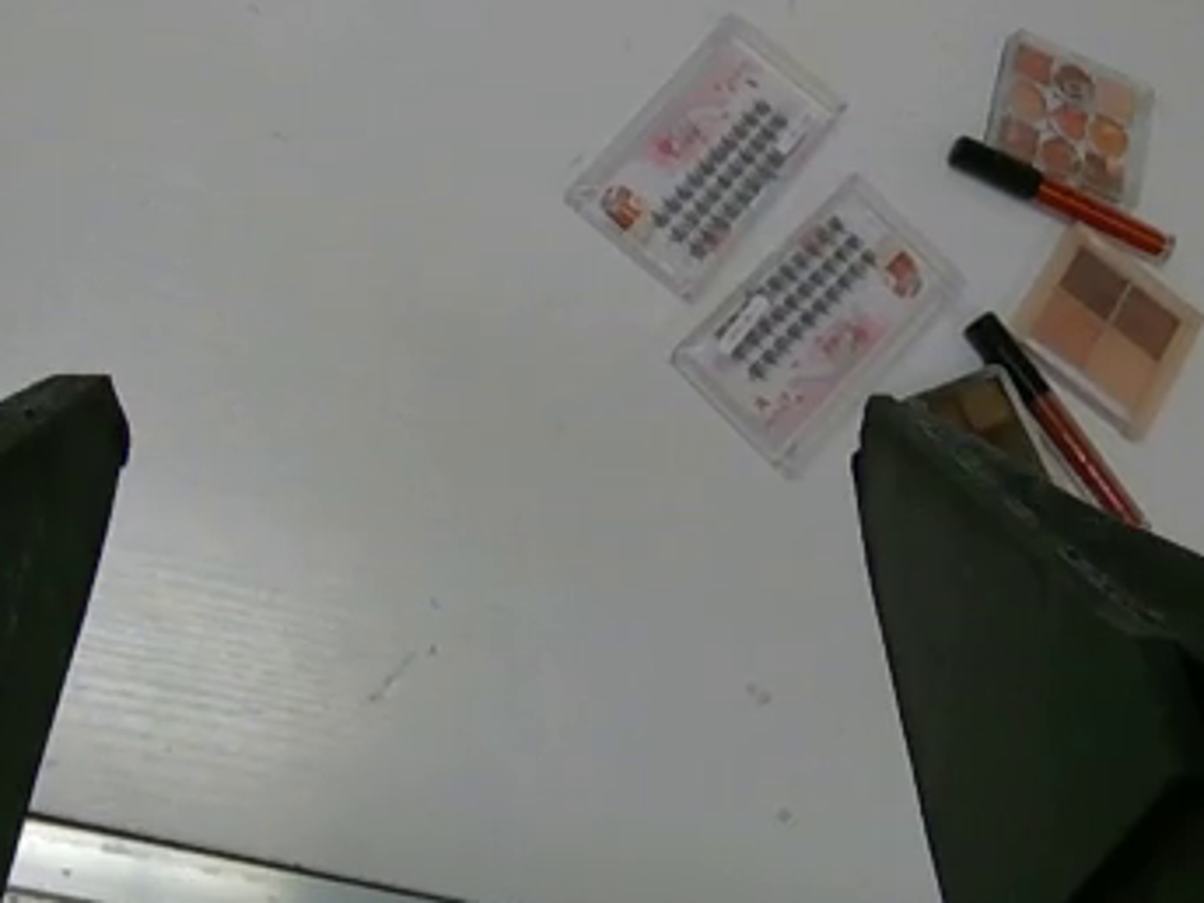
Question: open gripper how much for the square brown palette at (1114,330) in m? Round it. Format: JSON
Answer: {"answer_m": 0.07}

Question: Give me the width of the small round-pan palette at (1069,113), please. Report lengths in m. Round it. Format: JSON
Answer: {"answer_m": 0.07}

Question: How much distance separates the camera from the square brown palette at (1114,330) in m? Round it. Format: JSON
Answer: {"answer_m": 0.57}

